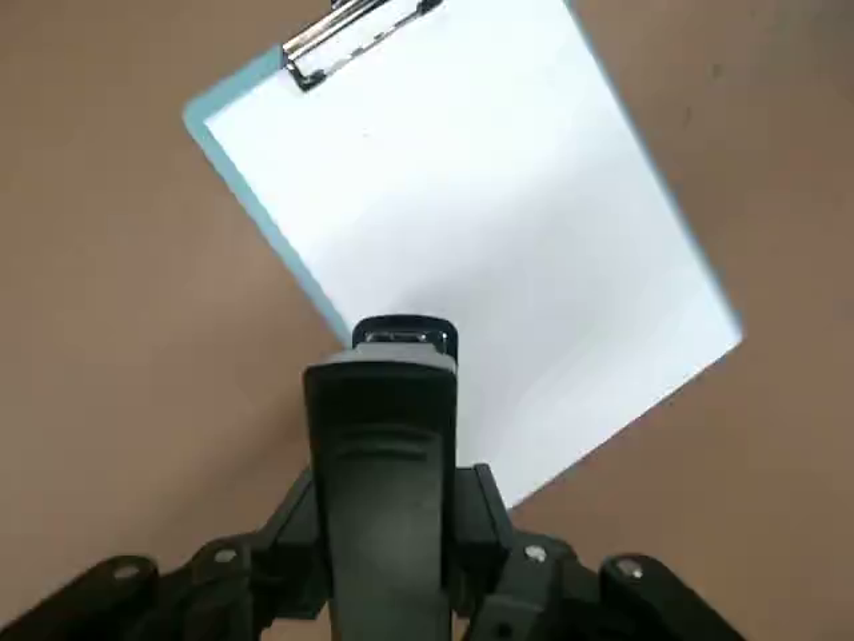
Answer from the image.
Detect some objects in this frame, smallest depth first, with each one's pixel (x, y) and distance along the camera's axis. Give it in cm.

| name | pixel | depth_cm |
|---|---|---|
| blue clipboard | [196, 112] | 28.0 |
| white paper sheet | [478, 167] | 30.5 |

